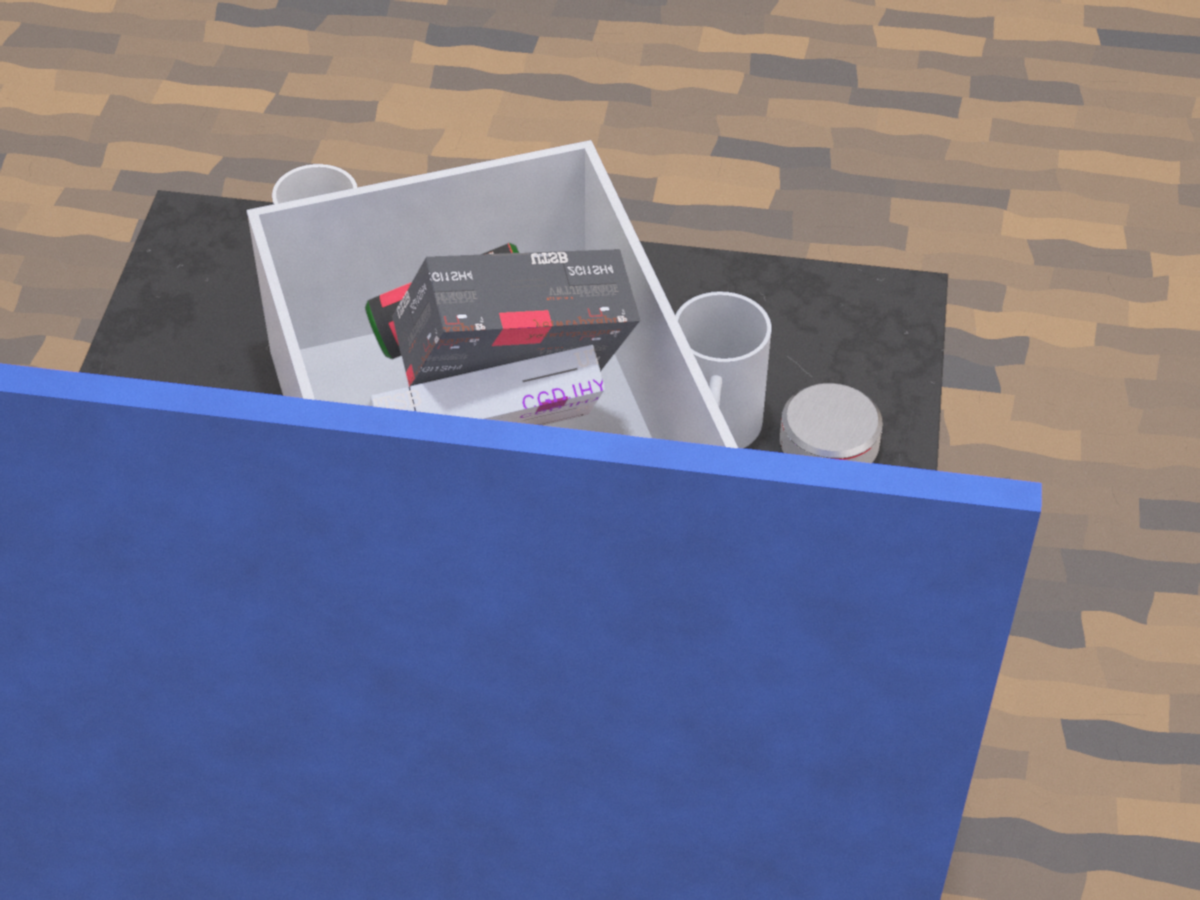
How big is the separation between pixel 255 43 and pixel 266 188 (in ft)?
1.11

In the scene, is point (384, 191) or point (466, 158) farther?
point (466, 158)

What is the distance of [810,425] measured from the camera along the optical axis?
5.715ft

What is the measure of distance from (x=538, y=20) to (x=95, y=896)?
1.95 m

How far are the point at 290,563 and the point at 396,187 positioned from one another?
596 millimetres

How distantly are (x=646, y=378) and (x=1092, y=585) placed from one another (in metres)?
0.96

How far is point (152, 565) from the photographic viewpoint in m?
1.24

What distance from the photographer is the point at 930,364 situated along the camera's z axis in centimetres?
183.8

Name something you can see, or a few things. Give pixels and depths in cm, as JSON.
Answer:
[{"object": "box", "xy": [511, 391], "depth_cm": 161.8}]

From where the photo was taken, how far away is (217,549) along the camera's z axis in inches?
47.88

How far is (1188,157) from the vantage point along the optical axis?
301.2cm

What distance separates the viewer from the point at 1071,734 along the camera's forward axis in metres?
2.35

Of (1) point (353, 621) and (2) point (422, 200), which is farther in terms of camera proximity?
(2) point (422, 200)

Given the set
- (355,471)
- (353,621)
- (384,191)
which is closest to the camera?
(355,471)

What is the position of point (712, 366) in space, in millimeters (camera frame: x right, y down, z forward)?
(92, -68, 1687)

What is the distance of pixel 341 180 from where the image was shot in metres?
1.88

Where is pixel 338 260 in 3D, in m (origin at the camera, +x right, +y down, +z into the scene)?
(-0.225, -0.163, 1.778)

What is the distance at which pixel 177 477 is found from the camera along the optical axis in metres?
1.17
